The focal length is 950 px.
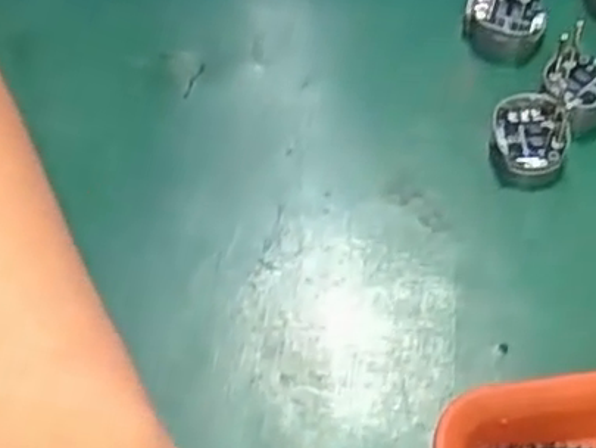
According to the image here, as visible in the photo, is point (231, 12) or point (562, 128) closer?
point (562, 128)

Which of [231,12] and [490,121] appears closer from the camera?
[490,121]

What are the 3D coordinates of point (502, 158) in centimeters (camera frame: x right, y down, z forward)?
(6.8, -2.2, 31.4)

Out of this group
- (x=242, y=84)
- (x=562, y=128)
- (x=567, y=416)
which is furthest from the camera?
(x=242, y=84)

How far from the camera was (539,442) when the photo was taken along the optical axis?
265 millimetres

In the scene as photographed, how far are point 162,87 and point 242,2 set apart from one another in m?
0.050

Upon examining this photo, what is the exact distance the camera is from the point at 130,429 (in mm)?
234

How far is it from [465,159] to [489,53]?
48 mm

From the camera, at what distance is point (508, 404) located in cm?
26.0

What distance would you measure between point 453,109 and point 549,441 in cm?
12.0

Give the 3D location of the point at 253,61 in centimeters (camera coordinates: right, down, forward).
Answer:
(-1.6, -5.9, 35.0)

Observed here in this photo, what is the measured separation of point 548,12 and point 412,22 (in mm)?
49

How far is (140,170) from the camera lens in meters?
0.345

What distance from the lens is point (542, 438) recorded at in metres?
0.265

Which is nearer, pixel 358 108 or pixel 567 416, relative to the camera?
pixel 567 416

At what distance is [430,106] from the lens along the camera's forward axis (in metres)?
0.328

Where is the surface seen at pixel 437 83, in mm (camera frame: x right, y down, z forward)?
(49, -49, 334)

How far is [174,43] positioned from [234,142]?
0.190 feet

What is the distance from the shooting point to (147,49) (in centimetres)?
36.6

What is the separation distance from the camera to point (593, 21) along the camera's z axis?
13.72 inches

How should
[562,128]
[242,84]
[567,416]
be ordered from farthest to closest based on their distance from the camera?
[242,84]
[562,128]
[567,416]

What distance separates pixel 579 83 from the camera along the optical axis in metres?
0.332

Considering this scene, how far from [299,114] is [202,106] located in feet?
0.116
